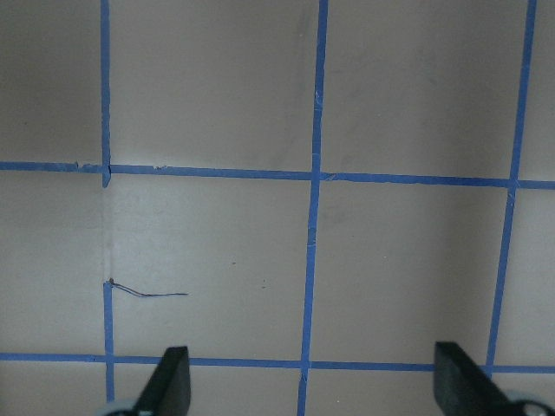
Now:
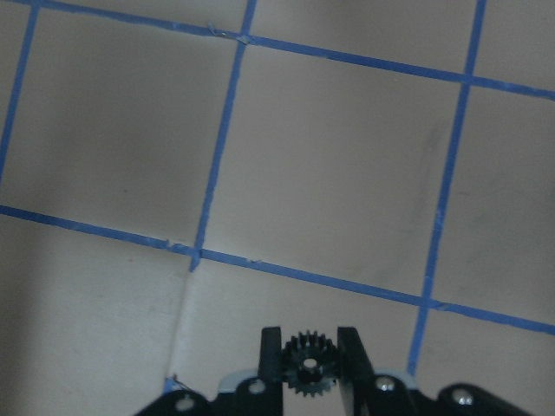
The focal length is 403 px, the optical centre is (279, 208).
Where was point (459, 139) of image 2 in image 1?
[324, 21]
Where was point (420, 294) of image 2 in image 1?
[310, 169]
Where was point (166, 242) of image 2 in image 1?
[76, 164]
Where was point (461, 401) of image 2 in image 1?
on the gripper
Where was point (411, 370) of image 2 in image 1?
[312, 235]
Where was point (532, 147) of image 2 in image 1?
[390, 19]
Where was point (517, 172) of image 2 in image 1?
[380, 44]
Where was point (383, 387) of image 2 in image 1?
on the gripper
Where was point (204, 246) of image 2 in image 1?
[111, 162]
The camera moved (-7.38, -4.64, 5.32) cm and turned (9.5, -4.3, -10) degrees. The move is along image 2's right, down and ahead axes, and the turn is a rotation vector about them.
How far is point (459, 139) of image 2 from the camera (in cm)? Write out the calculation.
Match in image 1: (324, 21)
Lens distortion: small
With the camera's turn undone = (324, 21) rotated by (-9.5, 4.3, 10) degrees = (376, 107)
Parallax in x = 376 - 459 = -83 px
Pixels from centre = 376 - 279 = 97 px
Depth = (focal length * move right - pixels from centre * move ahead) / parallax = (403 * (-7.38) - 97 * 5.32) / (-83) = (-2974.14 - 516.04) / (-83) = -3490.18 / (-83) = 42.1 cm
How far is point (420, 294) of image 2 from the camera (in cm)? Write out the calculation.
Match in image 1: (310, 169)
Lens distortion: small
With the camera's turn undone = (310, 169) rotated by (-9.5, 4.3, 10) degrees = (341, 244)
Parallax in x = 341 - 420 = -79 px
Pixels from centre = 341 - 279 = 62 px
Depth = (focal length * move right - pixels from centre * move ahead) / parallax = (403 * (-7.38) - 62 * 5.32) / (-79) = (-2974.14 - 329.84) / (-79) = -3303.98 / (-79) = 41.8 cm
